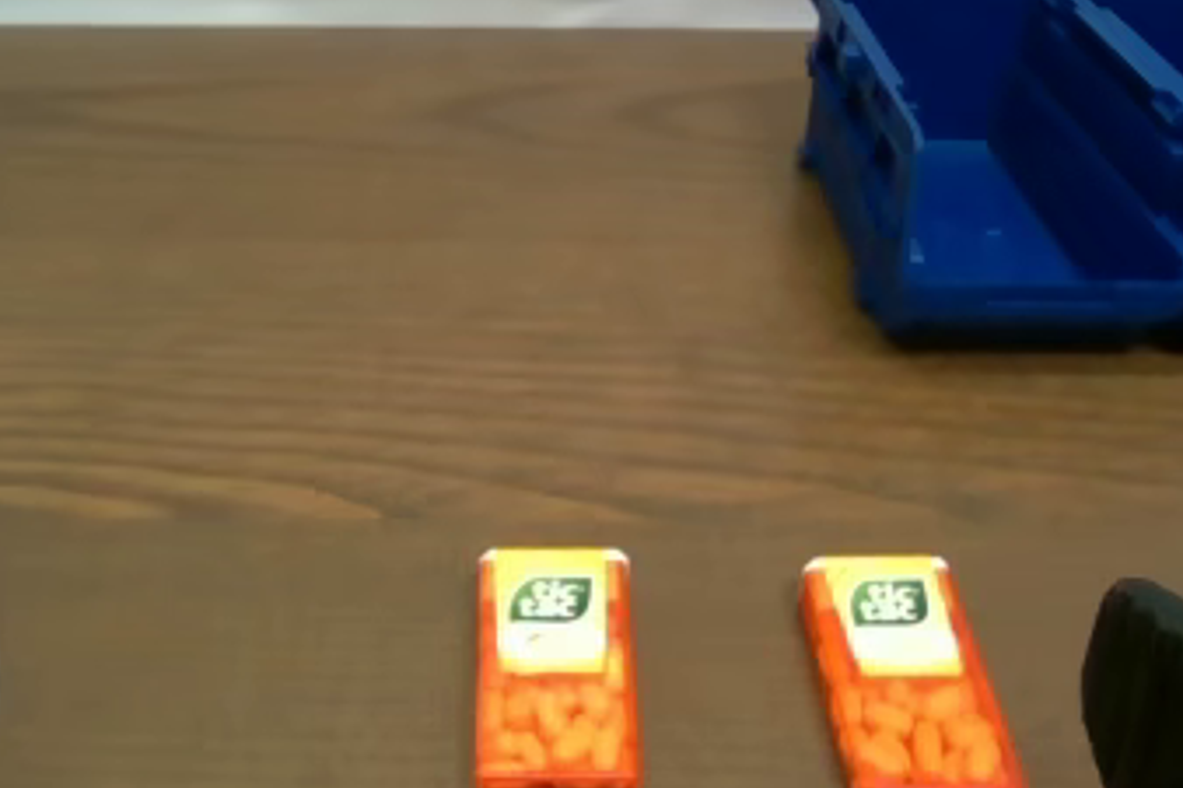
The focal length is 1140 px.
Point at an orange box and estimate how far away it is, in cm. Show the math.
Position in the image: (915, 716)
Edges: (830, 711), (983, 672)
Size in pixels = √((983 - 830)² + (711 - 672)²) = 158 px
Actual size ≈ 3.9 cm
Distance = focal length · actual size / size in pixels = 1140 · 3.9 / 158 = 28.1 cm
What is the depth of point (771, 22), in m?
0.61
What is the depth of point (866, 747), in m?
0.26
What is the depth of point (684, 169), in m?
0.49
